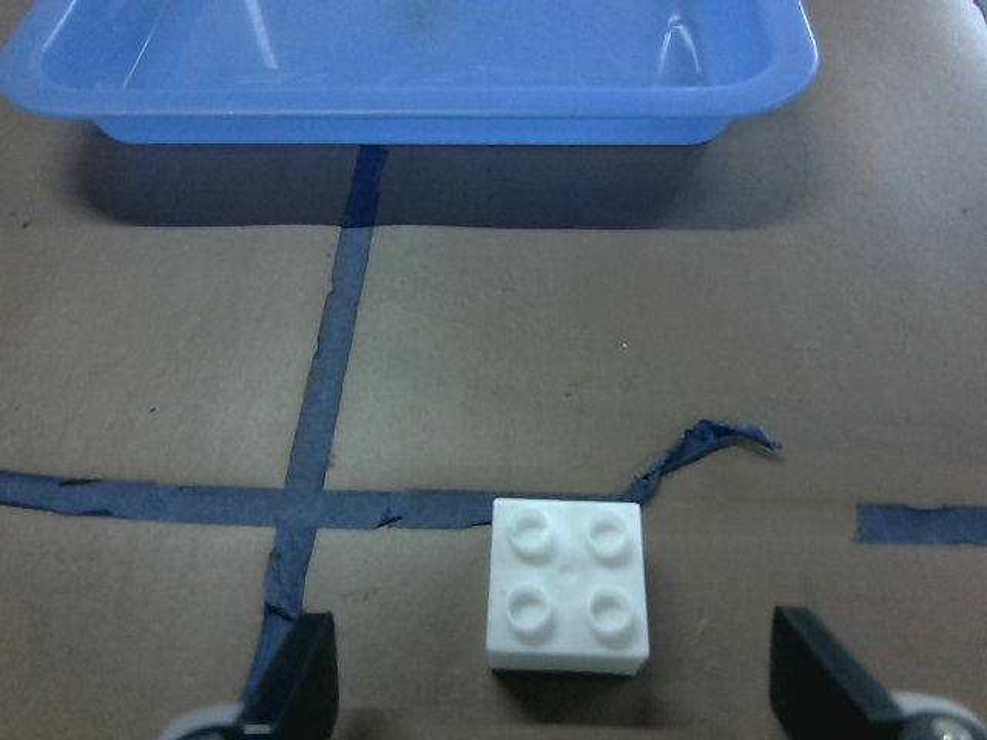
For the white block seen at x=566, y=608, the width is 3.1 cm.
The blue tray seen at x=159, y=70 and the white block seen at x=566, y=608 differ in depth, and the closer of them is the white block.
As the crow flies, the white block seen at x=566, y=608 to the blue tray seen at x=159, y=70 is 25.5 cm.
